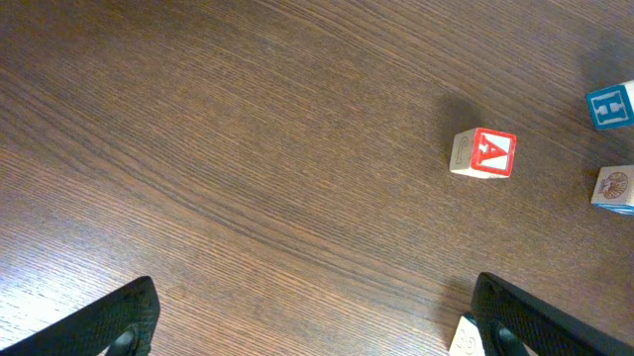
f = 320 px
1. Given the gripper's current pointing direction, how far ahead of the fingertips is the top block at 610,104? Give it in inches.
Approx. 6.7 inches.
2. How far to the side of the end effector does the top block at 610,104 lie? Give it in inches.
8.7 inches right, more or less.
